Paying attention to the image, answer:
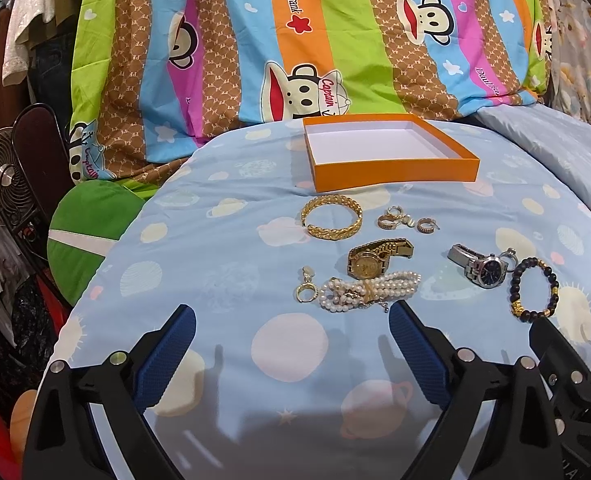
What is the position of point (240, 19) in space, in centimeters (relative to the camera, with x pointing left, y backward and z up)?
(13.7, -43.8, 55.3)

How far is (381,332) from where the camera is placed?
14.1cm

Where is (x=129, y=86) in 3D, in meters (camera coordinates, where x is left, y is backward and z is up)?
(0.381, -0.404, 0.351)

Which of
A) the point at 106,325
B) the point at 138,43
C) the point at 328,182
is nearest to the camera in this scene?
the point at 106,325

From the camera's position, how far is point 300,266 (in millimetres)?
191

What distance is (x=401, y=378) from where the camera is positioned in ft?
0.383

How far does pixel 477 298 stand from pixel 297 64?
23.59 inches

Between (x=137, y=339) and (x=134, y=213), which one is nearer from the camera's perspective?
(x=137, y=339)

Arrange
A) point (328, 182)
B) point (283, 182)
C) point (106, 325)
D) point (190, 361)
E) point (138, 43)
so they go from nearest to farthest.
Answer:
point (190, 361)
point (106, 325)
point (328, 182)
point (283, 182)
point (138, 43)

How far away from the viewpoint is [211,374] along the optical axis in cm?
13.2

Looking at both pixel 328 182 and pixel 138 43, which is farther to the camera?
pixel 138 43

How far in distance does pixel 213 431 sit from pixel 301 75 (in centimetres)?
64.3

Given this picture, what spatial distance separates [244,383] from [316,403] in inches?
1.70

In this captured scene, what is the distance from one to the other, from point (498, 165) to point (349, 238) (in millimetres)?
297

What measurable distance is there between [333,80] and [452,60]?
0.383 meters

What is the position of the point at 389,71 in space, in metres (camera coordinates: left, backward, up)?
(-0.237, -0.492, 0.416)

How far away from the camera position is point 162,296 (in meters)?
0.181

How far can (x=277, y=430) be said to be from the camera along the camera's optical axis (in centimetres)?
10.5

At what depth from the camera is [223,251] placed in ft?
0.702

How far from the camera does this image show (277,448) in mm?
97

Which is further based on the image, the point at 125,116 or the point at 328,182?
the point at 125,116

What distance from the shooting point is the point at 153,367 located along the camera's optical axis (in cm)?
7.0

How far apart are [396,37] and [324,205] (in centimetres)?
60.8
